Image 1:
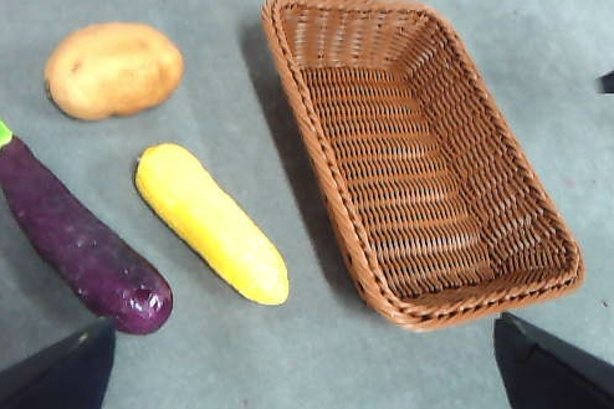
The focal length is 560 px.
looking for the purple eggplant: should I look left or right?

Left.

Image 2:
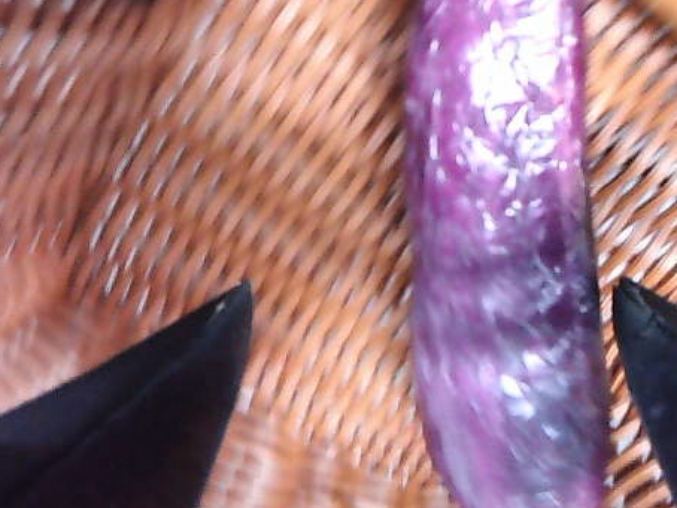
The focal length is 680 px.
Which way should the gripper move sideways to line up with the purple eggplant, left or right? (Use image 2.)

Right.

